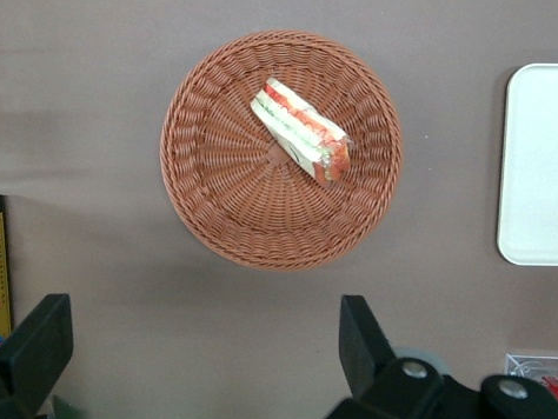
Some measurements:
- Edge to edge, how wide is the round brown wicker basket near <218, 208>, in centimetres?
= 29.0
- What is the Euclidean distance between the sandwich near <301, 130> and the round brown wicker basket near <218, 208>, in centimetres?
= 17.0
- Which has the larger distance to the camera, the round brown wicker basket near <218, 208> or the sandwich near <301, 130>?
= round brown wicker basket
